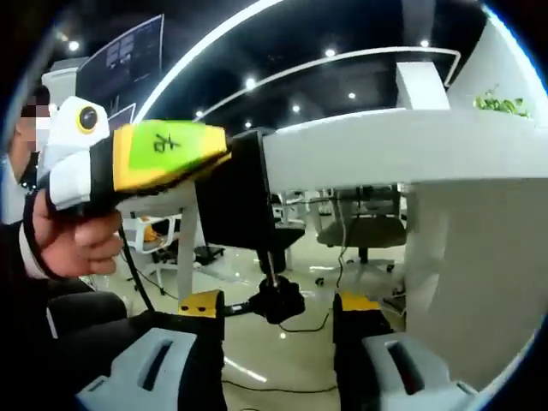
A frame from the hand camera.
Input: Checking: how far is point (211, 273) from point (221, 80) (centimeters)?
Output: The 3D distance between point (211, 273) and point (221, 80) comes to 335.4 cm.
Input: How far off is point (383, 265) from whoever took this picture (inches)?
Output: Point (383, 265) is at a depth of 47.3 in.
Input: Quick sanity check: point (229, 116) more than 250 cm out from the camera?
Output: yes
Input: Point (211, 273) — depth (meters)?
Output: The estimated depth of point (211, 273) from the camera is 1.527 m.
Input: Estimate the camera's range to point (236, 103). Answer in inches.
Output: The z-distance from the camera to point (236, 103) is 147.6 in.
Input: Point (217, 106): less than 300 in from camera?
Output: yes
